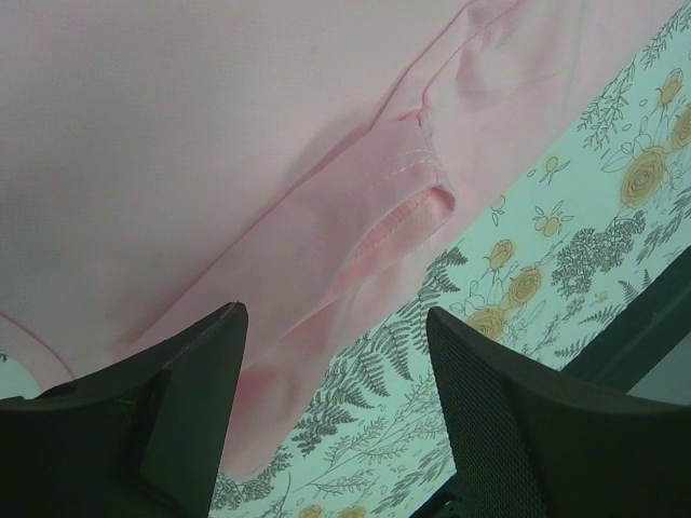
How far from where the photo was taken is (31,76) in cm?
13.1

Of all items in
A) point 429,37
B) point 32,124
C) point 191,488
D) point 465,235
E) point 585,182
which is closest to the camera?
point 191,488

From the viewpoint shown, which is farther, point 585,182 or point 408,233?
point 585,182

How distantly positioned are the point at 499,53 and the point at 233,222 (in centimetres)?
14.1

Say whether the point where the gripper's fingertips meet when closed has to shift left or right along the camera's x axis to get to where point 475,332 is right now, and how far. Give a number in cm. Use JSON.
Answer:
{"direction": "right", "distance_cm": 3.8}

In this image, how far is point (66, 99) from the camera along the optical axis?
13.7 cm

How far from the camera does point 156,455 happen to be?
7.9cm

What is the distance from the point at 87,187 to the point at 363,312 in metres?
0.127

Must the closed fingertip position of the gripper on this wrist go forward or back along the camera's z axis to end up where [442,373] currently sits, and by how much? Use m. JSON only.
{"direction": "back", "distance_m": 0.023}

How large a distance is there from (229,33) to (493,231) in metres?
0.171

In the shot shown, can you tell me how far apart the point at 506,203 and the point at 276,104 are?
142mm

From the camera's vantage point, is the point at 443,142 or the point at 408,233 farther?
the point at 443,142

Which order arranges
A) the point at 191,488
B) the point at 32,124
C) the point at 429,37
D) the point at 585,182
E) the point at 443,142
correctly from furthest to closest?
1. the point at 585,182
2. the point at 443,142
3. the point at 429,37
4. the point at 32,124
5. the point at 191,488

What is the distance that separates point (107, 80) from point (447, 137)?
0.142m

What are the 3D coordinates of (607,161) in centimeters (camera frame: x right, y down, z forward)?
(16.4, -6.1, 25.4)

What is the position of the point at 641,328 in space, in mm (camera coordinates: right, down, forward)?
(268, 58, 368)

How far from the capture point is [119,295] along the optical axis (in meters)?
0.171

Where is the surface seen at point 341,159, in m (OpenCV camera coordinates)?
(0.002, -0.041, 0.168)

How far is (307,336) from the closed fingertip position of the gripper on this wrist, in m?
0.037

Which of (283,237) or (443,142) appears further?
(443,142)

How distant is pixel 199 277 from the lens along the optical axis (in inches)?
7.14

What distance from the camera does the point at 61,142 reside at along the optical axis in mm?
141

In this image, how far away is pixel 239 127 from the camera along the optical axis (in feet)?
0.528

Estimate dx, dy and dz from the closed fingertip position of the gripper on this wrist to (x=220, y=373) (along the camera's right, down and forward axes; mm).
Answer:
(-32, 14, -29)

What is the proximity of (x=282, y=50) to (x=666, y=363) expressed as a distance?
1.561 ft

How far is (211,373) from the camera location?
112mm

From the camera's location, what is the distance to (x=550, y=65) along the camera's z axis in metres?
0.198
